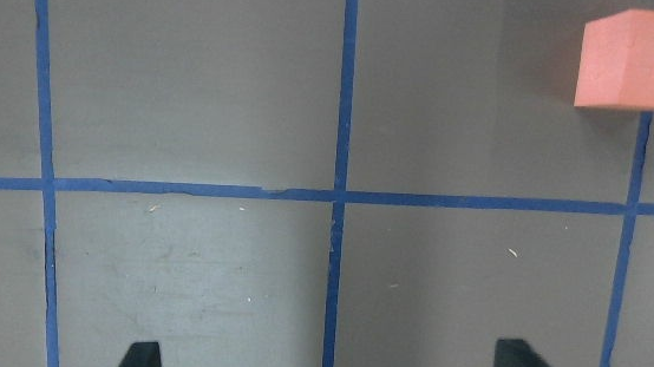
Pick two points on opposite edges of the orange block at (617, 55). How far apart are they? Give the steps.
True size ~ 6.8 cm
Edges: (614, 109), (620, 12)
Size in pixels = sqrt((620 - 614)**2 + (109 - 12)**2) = 97 px
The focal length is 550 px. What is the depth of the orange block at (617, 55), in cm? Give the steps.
Distance from the camera = focal length * true size / size in pixels = 550 * 6.8 / 97 = 38.6 cm
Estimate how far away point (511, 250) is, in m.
0.460
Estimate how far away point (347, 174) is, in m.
0.450
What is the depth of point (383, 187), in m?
0.452
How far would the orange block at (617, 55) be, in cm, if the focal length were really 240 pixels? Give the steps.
Distance from the camera = focal length * true size / size in pixels = 240 * 6.8 / 97 = 16.8 cm
